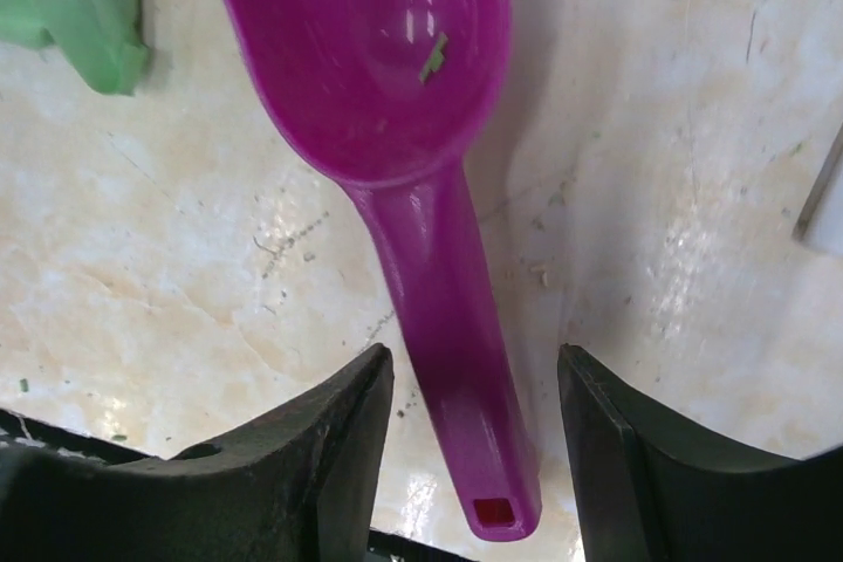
Q1. Work out how far left or right the purple scoop is from the claw. Tell me briefly.
A1. About 2 centimeters left.

Q2. if the hand moves 4 centimeters straight ahead, does it still fall short of the purple scoop
A2. No.

Q3. In this picture, the magenta handle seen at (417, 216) is left of the gripper or right? Tell me briefly.
A3. The magenta handle? left.

